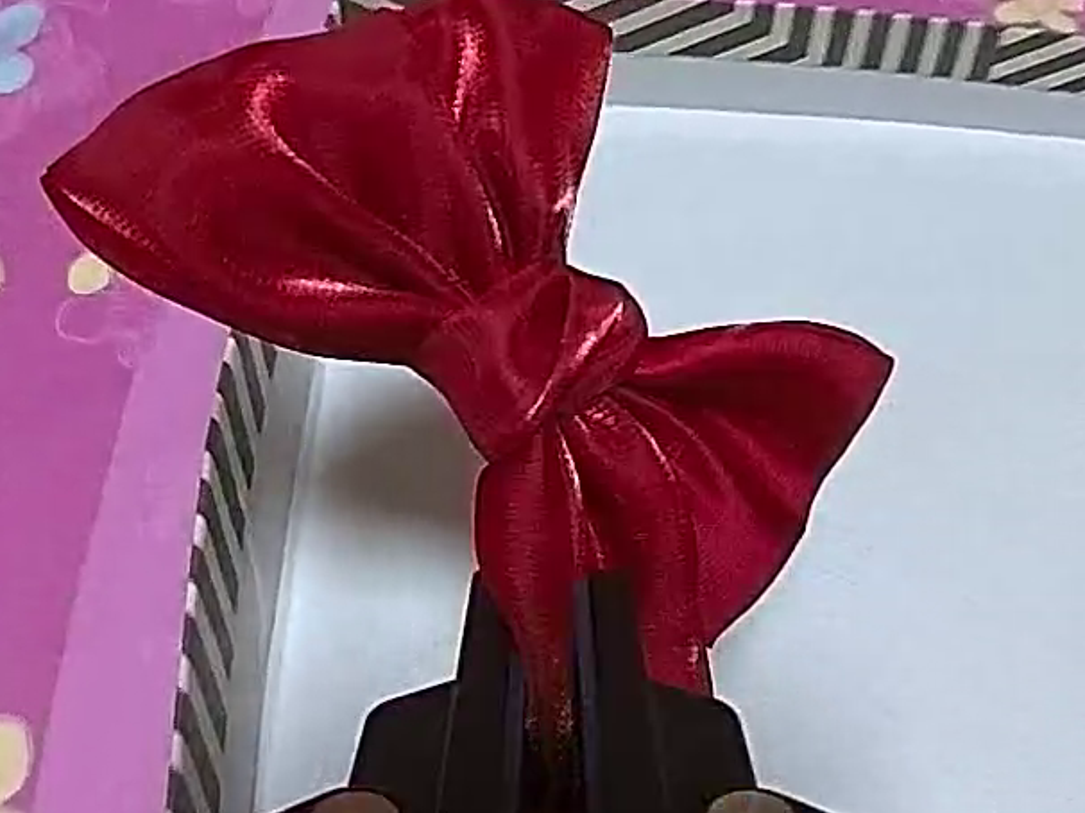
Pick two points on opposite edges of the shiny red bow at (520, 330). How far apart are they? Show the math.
Actual size ≈ 9.2 cm
Opposite edges: (261, 44), (762, 597)
Size in the image = √((762 - 261)² + (597 - 44)²) = 746 px
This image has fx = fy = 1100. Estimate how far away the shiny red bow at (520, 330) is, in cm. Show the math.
Distance from the camera = focal length · actual size / size in the image = 1100 · 9.2 / 746 = 13.6 cm
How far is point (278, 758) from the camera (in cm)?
18.0
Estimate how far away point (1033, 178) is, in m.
0.292
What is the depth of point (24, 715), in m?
0.183
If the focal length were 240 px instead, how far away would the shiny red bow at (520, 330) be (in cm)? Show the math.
Distance from the camera = focal length · actual size / size in the image = 240 · 9.2 / 746 = 3.0 cm
